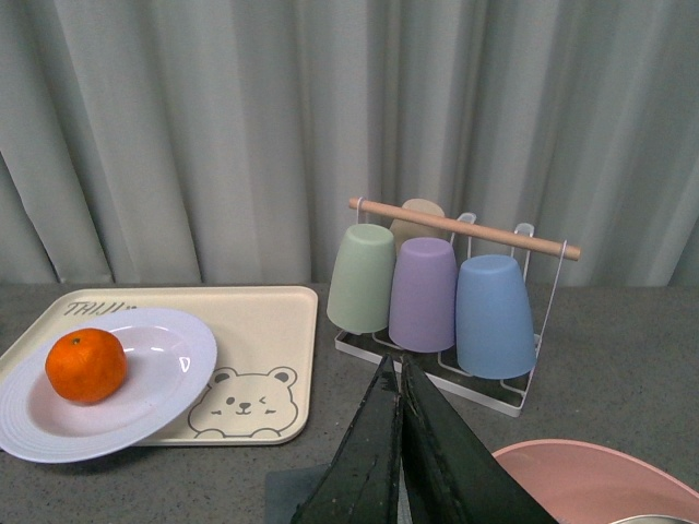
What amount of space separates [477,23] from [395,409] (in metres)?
0.58

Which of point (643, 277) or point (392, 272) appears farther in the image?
point (643, 277)

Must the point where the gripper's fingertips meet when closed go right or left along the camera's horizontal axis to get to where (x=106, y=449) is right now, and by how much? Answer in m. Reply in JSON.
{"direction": "left", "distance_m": 0.226}

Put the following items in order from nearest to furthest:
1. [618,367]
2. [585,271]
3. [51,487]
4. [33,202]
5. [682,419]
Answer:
1. [51,487]
2. [682,419]
3. [618,367]
4. [33,202]
5. [585,271]

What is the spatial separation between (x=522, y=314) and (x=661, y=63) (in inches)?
15.59

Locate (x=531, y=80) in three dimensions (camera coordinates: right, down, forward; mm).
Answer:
(231, -239, 550)

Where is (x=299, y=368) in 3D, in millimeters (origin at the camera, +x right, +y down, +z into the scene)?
(-60, 120, 516)

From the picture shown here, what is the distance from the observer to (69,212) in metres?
0.62

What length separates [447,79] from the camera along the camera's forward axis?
1.810 ft

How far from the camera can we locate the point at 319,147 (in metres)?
0.61

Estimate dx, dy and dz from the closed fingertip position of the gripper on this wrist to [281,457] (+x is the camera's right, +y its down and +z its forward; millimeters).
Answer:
(-74, 161, 315)

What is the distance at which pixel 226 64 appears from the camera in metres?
0.52

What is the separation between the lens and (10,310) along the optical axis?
63.3cm

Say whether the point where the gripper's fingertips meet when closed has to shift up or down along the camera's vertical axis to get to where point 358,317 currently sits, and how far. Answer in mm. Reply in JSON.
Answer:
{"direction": "down", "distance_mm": 33}

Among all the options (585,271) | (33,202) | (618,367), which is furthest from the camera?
(585,271)

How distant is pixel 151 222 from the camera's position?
0.63 meters

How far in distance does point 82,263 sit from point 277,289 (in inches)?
12.17

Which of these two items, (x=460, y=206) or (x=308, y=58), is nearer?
(x=308, y=58)

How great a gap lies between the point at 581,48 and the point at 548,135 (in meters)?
0.11

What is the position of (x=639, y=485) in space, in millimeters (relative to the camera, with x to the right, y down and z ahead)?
(199, 150, 296)

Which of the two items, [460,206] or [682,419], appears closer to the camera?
[682,419]

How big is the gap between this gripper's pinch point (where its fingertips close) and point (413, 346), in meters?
0.36

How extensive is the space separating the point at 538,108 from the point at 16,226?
755 mm

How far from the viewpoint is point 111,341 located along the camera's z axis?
0.47m

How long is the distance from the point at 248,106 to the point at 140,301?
32.9 cm

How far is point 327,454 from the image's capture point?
0.42 metres

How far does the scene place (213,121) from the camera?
0.56m
